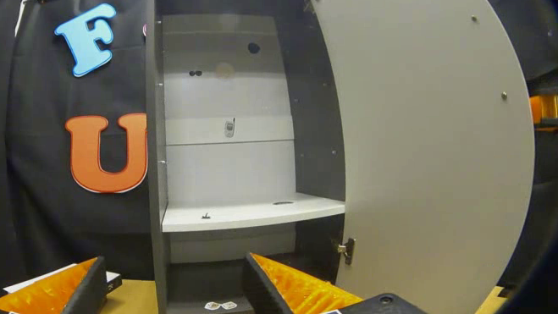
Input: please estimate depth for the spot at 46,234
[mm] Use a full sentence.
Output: The range from the camera to the spot at 46,234 is 651 mm.
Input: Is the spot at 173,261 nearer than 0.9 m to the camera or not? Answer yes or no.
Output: yes
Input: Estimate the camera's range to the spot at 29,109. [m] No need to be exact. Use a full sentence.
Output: The spot at 29,109 sits 0.62 m from the camera.
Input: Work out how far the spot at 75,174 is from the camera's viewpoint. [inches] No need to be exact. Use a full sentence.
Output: The depth of the spot at 75,174 is 27 in.
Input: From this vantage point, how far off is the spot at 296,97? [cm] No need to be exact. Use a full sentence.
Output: Along the camera's viewing axis, the spot at 296,97 is 71 cm out.
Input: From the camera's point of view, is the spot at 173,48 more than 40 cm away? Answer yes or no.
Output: yes
